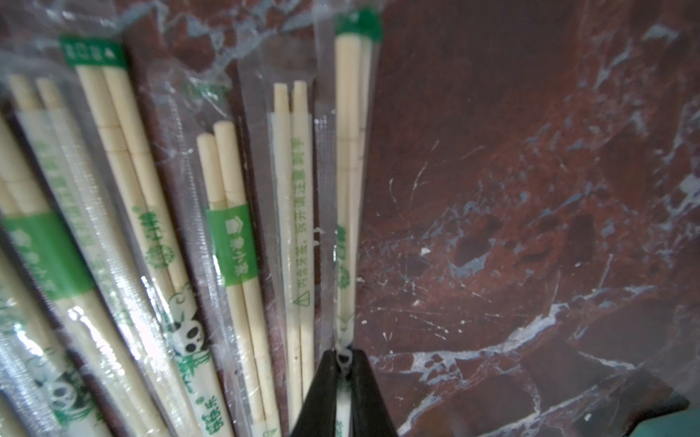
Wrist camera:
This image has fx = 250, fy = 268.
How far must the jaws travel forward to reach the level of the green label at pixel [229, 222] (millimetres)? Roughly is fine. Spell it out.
nine millimetres
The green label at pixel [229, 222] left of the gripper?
yes
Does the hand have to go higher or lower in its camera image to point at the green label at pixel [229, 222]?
up
